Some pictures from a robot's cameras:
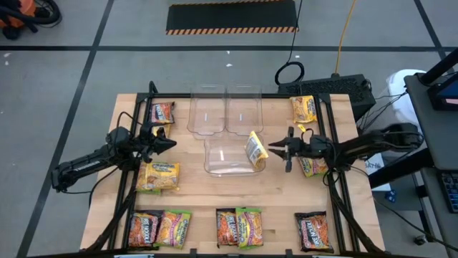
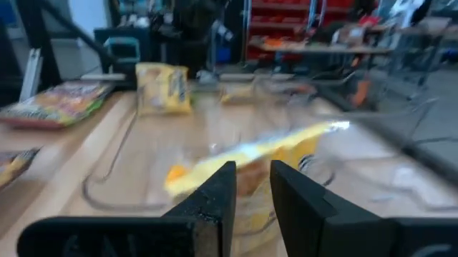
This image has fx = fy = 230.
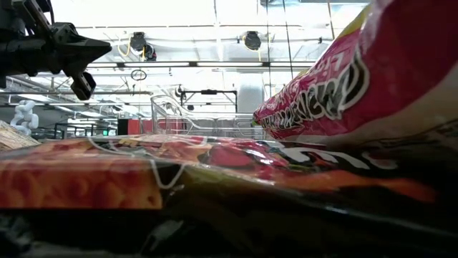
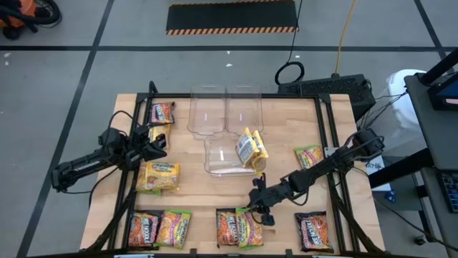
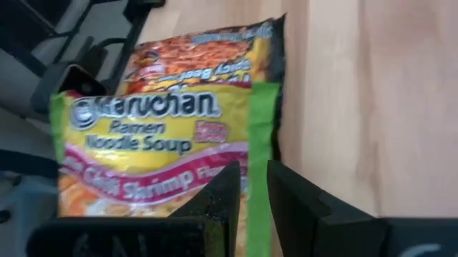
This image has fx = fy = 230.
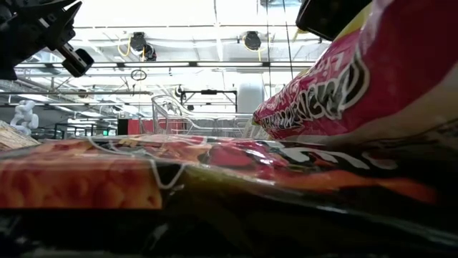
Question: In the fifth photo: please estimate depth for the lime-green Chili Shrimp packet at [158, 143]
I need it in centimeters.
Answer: 13.1 cm

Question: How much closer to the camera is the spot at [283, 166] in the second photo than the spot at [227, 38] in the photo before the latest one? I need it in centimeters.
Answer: 7.9 cm

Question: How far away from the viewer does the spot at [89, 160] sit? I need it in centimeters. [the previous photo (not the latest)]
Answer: 13.7 cm

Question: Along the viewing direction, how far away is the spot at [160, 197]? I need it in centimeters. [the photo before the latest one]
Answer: 12.8 cm

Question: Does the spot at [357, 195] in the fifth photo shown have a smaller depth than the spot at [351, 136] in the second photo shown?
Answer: Yes

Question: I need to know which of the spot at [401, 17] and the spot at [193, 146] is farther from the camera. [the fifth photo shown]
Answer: The spot at [401, 17]

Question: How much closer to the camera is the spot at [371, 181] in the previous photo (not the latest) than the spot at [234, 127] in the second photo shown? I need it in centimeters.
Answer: 35.7 cm

